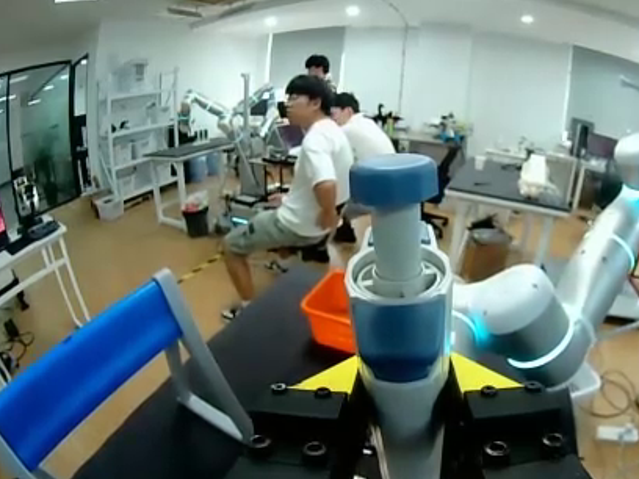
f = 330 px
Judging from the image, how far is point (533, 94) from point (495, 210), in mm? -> 2649mm
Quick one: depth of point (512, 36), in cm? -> 359.1cm
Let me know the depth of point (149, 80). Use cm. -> 398.0cm
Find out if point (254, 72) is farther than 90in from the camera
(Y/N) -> Y
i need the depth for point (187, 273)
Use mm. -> 2422mm
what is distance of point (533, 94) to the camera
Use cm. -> 377.5cm
